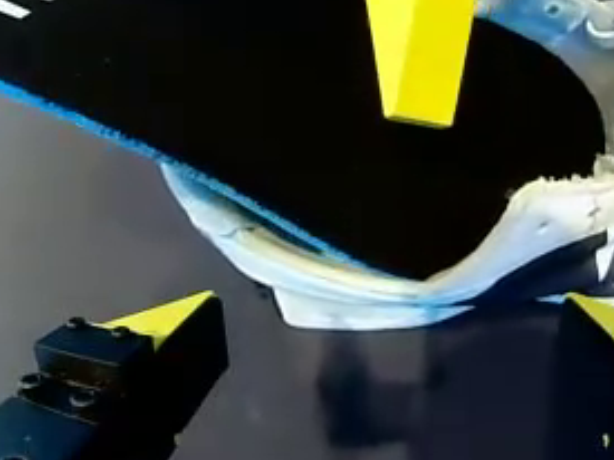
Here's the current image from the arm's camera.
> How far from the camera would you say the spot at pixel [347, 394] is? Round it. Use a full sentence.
The estimated depth of the spot at pixel [347, 394] from the camera is 21 cm.
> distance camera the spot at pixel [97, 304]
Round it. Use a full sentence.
The spot at pixel [97, 304] is at a depth of 28 cm.
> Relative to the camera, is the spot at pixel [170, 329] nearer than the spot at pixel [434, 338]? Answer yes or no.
yes
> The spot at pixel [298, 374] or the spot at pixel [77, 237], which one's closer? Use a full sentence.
For the spot at pixel [77, 237] versus the spot at pixel [298, 374], closer to the camera is the spot at pixel [298, 374].
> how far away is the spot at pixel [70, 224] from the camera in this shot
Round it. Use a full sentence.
The range from the camera to the spot at pixel [70, 224] is 31 cm.
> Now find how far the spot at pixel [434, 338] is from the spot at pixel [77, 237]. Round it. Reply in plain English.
Straight-line distance, the spot at pixel [77, 237] to the spot at pixel [434, 338]: 24 cm.
